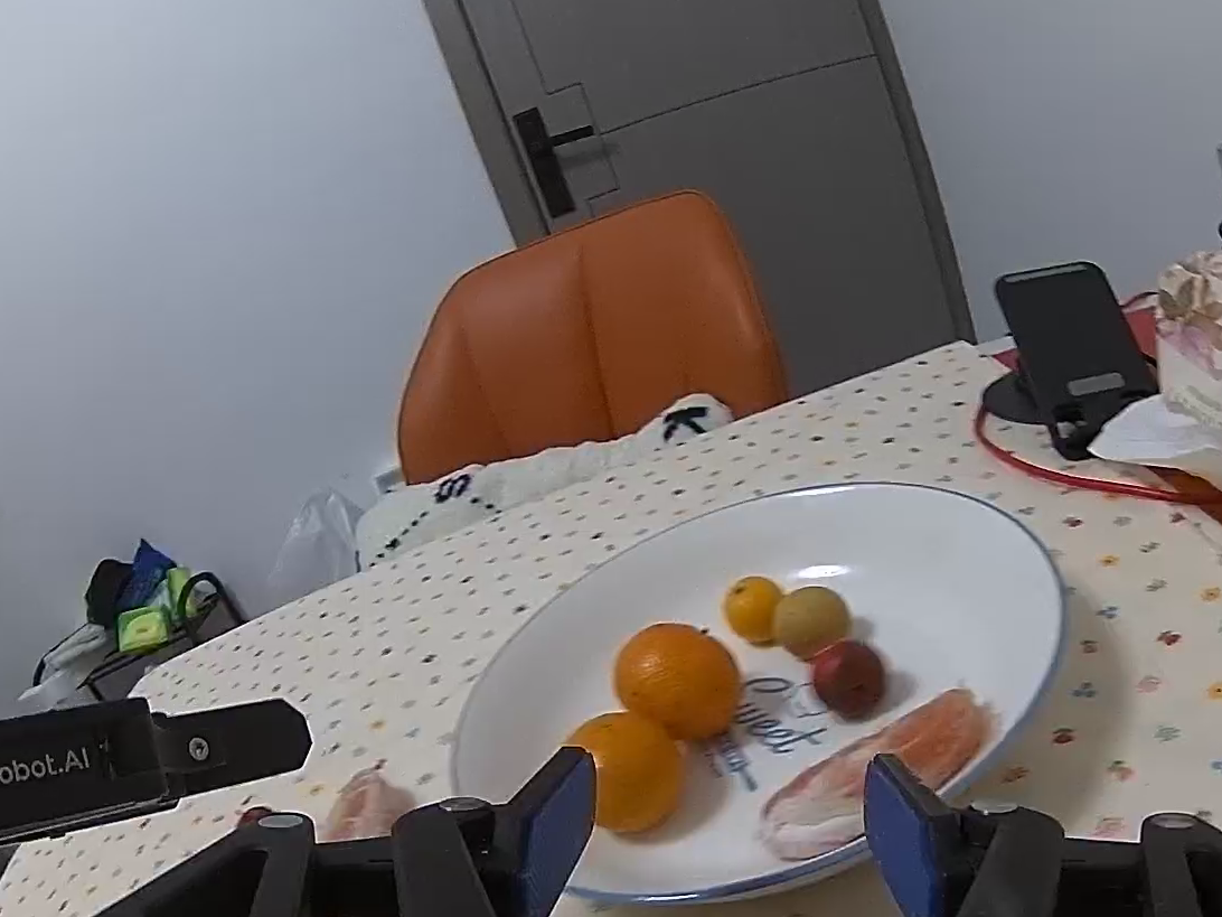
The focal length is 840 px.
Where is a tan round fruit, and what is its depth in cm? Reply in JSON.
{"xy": [810, 619], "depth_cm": 29.6}
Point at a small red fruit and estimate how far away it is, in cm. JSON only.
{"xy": [847, 675], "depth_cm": 26.1}
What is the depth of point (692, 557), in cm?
35.1
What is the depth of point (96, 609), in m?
1.62
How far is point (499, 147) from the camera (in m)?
1.50
